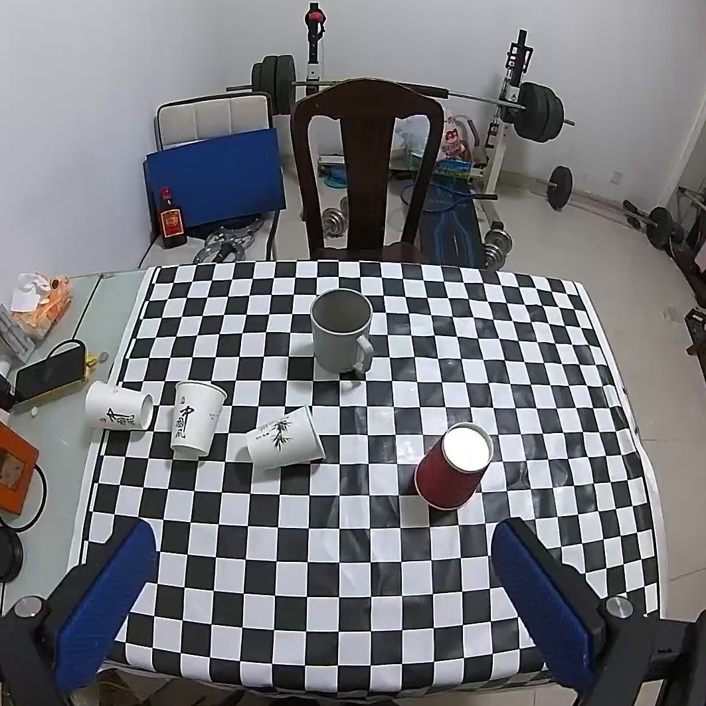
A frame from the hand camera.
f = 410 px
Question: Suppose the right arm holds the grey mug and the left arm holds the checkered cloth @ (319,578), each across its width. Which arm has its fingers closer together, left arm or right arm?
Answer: right arm

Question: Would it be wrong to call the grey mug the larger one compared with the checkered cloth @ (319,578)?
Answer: yes

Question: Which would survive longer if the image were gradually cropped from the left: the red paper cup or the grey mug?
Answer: the red paper cup

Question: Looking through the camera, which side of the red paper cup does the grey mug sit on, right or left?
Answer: left

